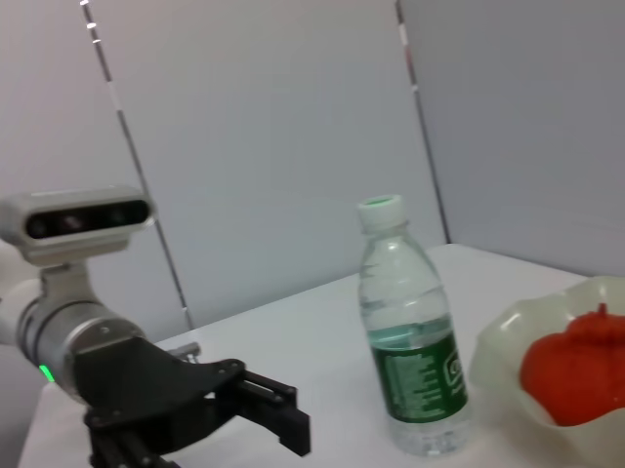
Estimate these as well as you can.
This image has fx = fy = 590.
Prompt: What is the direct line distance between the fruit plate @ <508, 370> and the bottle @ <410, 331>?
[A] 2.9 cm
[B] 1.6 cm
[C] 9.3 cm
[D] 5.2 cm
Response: C

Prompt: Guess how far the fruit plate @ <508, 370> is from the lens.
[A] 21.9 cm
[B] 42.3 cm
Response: B

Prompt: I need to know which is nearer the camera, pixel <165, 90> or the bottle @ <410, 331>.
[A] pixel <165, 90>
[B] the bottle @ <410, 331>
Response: B

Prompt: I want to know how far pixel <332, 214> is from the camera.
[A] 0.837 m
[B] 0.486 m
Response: A

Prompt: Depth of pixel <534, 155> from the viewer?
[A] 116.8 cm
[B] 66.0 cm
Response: B

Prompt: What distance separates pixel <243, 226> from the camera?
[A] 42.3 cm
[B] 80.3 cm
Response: B

